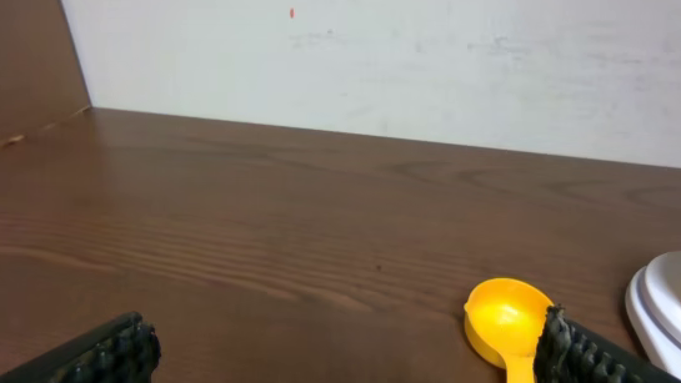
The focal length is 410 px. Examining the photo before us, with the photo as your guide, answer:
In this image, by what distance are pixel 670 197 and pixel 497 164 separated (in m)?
0.200

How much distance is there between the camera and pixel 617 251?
38.3cm

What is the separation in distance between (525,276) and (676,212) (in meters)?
0.241

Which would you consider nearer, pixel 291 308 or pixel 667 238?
pixel 291 308

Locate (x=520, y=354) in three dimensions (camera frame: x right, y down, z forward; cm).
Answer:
(12.8, 11.6, 28.1)

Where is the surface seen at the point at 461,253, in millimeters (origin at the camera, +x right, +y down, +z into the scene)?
(113, 59, 376)

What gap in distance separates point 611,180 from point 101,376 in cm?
58.0

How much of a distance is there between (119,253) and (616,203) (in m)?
0.525

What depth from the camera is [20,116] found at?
574 millimetres

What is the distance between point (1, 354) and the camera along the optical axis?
10.77 inches

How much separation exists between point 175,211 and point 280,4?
315 mm

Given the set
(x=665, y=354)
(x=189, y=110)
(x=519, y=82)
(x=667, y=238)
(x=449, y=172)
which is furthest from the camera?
(x=189, y=110)

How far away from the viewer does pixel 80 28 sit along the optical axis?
2.029ft

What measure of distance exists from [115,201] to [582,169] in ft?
1.874

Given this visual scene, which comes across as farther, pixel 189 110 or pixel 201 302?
pixel 189 110

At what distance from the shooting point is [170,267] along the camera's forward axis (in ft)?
1.151

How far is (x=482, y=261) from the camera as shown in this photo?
36.6 cm

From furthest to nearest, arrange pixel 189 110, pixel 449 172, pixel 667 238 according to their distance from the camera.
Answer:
pixel 189 110
pixel 449 172
pixel 667 238

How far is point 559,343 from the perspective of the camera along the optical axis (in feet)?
0.290

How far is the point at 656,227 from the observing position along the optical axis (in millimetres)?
416

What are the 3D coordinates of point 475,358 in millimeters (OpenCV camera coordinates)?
(95, 117, 279)

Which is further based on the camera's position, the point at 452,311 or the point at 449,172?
the point at 449,172

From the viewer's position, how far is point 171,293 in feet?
1.067
